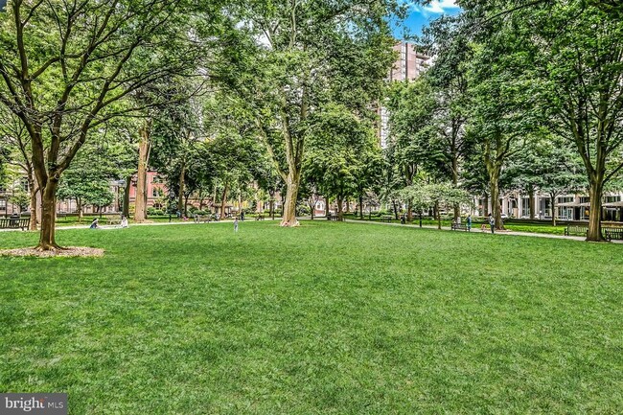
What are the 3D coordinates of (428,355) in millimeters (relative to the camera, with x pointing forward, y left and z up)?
(4207, -1351, -1699)

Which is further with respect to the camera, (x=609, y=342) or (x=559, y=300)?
(x=559, y=300)

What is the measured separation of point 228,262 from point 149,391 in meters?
7.08

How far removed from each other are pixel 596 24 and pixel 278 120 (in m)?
18.3

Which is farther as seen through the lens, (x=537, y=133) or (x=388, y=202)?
(x=388, y=202)

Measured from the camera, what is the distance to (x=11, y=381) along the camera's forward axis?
132 inches

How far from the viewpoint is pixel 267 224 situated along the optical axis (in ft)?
98.8

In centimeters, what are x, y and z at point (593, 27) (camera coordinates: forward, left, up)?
(1516, -1171, 748)

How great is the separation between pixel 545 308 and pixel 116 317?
679cm

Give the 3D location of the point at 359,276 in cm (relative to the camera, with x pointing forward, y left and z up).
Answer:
(860, -114, -162)

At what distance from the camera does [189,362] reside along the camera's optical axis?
385 cm

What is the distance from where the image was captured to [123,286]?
7133mm

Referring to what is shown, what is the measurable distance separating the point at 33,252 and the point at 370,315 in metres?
10.9

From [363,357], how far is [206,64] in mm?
10834

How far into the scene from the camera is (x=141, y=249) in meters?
12.7

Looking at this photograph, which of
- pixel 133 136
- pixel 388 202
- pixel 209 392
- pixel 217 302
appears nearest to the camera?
pixel 209 392

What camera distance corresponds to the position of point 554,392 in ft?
11.3

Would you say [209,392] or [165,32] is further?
[165,32]

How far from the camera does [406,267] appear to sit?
982 centimetres

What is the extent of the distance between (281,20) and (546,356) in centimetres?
2502

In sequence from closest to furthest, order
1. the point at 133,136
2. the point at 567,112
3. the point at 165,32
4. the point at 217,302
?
the point at 217,302 → the point at 165,32 → the point at 133,136 → the point at 567,112

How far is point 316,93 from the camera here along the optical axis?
78.5 feet

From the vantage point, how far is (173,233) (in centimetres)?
1959
